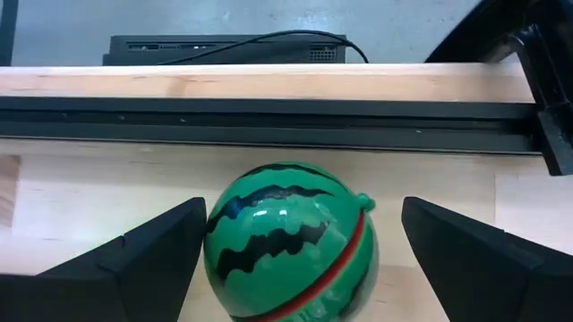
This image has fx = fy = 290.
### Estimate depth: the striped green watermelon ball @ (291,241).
8.6 centimetres

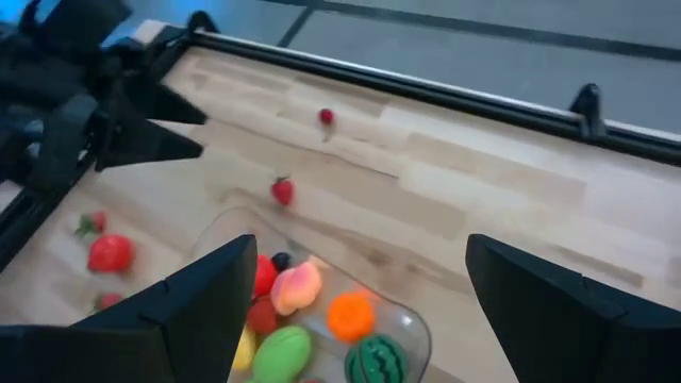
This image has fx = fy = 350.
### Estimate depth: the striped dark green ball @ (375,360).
32.0 centimetres

